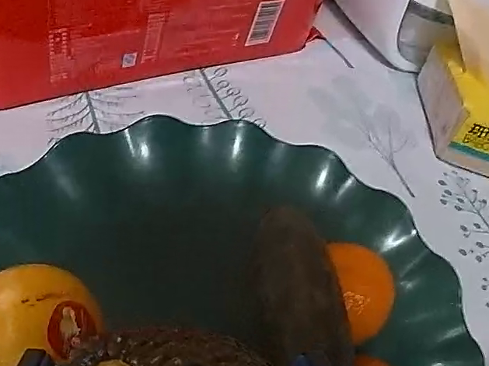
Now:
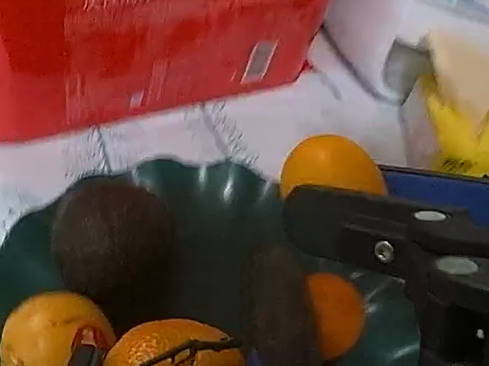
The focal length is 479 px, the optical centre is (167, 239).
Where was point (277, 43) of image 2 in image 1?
[283, 4]
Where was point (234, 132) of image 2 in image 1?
[239, 98]
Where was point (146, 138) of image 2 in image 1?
[141, 102]
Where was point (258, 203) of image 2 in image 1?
[269, 166]
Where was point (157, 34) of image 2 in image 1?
out of view
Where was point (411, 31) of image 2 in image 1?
out of view
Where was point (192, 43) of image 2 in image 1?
out of view
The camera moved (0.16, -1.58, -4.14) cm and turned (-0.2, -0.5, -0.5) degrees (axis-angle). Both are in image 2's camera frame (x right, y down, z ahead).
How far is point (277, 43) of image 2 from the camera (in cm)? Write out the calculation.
Match in image 1: (283, 4)
Lens distortion: too large to triangulate
Depth by eye ≈ 33.7 cm
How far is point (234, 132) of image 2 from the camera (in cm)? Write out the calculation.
Match in image 1: (239, 98)
Lens distortion: too large to triangulate
Depth by eye ≈ 35.2 cm
